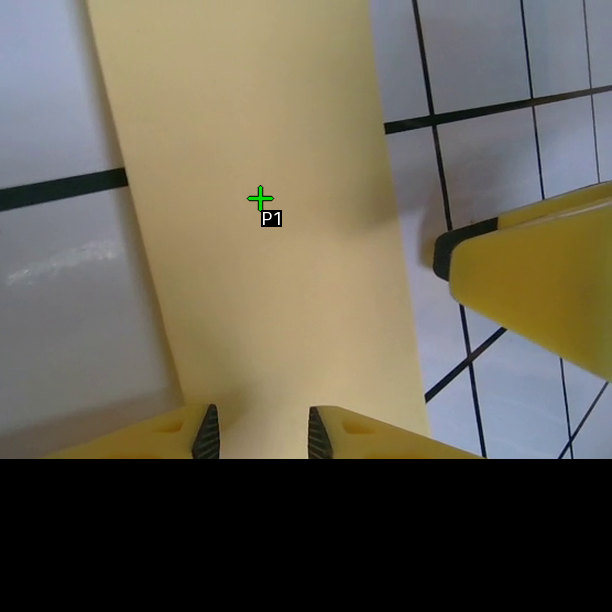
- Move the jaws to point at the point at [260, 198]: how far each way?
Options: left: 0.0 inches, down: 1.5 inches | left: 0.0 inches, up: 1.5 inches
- left: 0.0 inches, up: 1.5 inches
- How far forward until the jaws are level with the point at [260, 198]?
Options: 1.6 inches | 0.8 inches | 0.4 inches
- 1.6 inches
